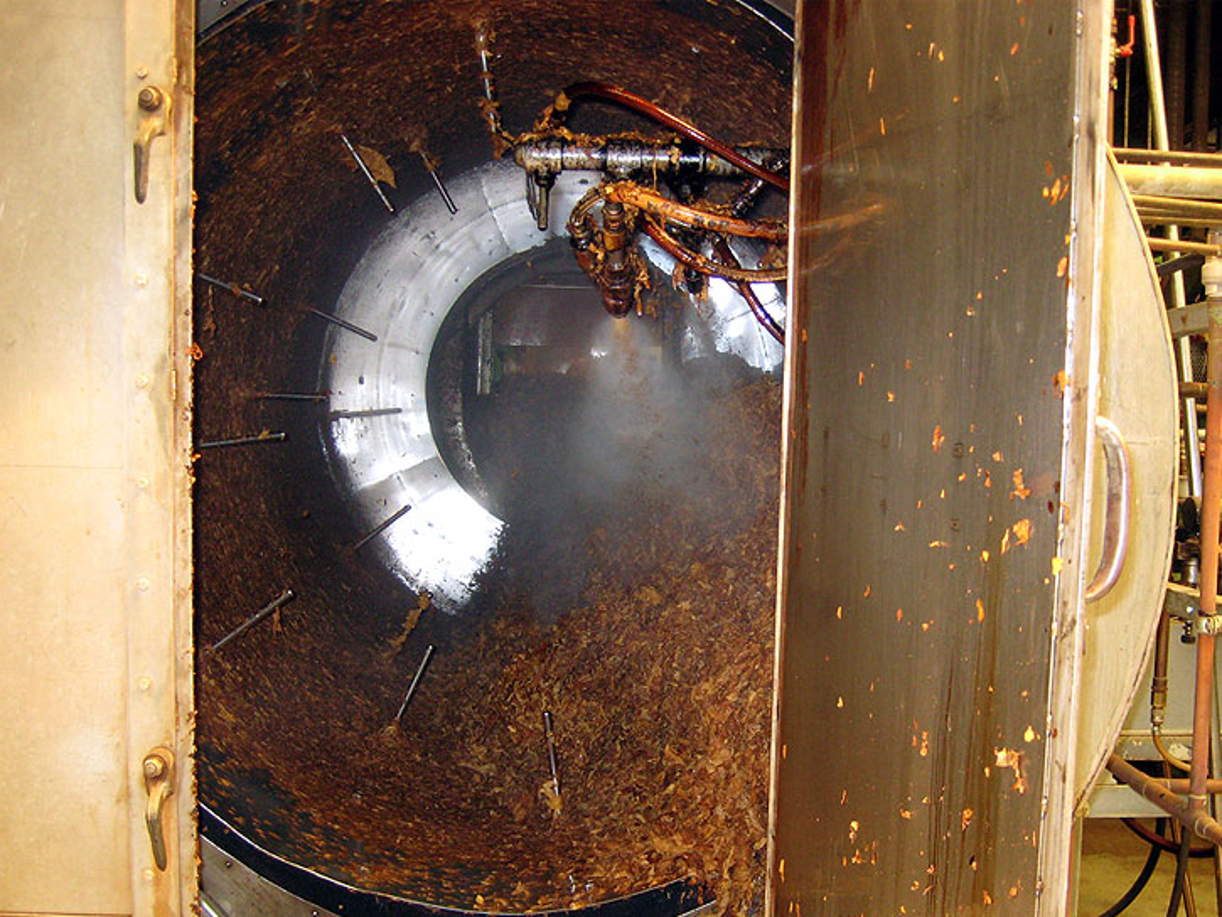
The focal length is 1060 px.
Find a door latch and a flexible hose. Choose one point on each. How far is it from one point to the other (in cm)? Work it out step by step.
Door latch: pixel (157, 798), depth ~ 158.4 cm
Flexible hose: pixel (669, 123), depth ~ 188.0 cm
Gap in the image plane ~ 135.4 cm
Depth gap = 188.0 - 158.4 = 29.6 cm
Straight-line distance = sqrt(gap in the image plane**2 + depth gap**2) = sqrt(135.4**2 + 29.6**2) = 138.6 cm
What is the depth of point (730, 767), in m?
1.999
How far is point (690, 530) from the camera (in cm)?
246.3
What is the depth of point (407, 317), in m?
2.574
